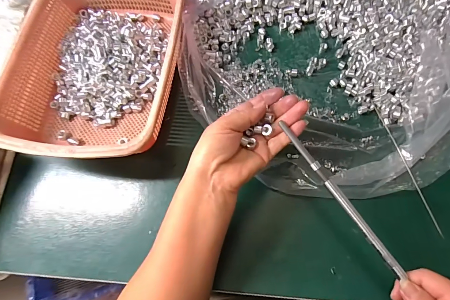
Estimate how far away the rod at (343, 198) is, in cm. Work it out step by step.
Edge pixels: (280, 121), (404, 278)
Physical size ≈ 22.5 cm
Size in pixels = √((404 − 280)² + (278 − 121)²) = 200 px
Focal length ≈ 280 px
Distance = focal length × physical size ÷ size in pixels = 280 × 22.5 ÷ 200 = 31.5 cm
